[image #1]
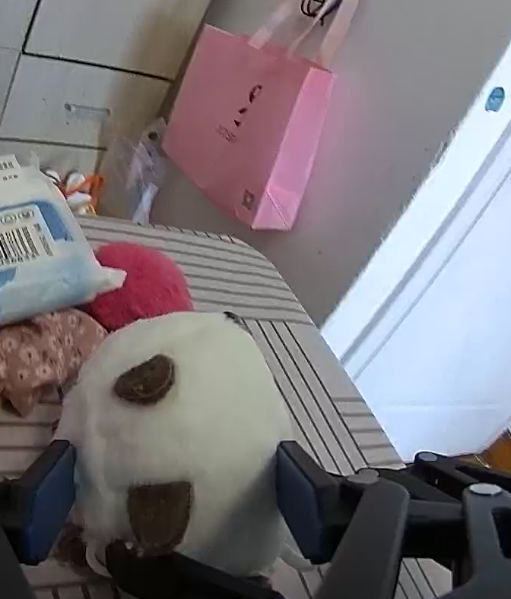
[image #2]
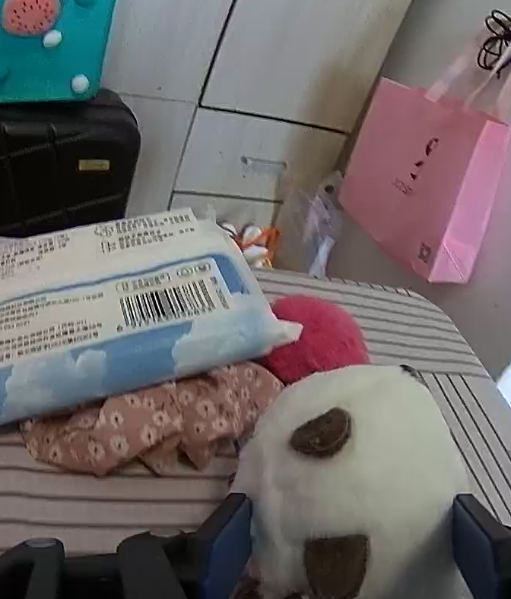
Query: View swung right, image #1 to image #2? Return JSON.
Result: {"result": "no"}
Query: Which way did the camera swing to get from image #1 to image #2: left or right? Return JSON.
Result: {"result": "left"}
